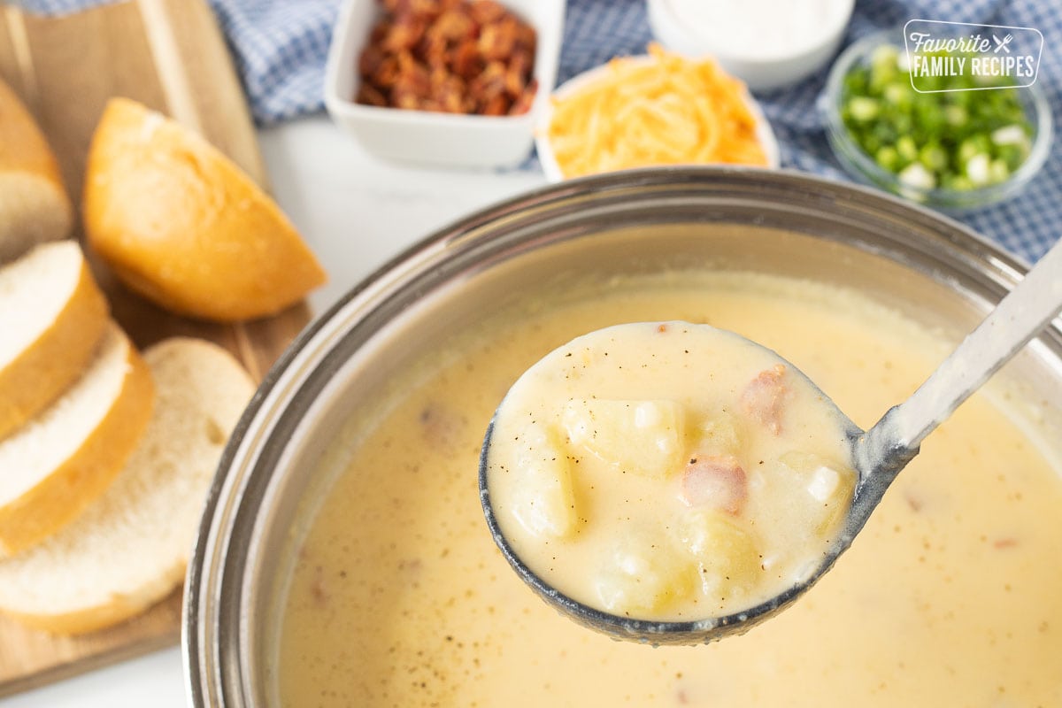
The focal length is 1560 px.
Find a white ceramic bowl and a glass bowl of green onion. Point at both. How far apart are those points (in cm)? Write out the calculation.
White ceramic bowl: pixel (594, 76), depth ~ 64.6 cm
Glass bowl of green onion: pixel (931, 128), depth ~ 64.8 cm
Difference in the image plane ~ 14.2 cm
Depth difference = 64.8 - 64.6 = 0.2 cm
Distance = sqrt(difference in the image plane**2 + depth difference**2) = sqrt(14.2**2 + 0.2**2) = 14.2 cm
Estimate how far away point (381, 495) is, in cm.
53.0
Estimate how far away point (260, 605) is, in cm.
50.1
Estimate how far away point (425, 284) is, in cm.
53.0
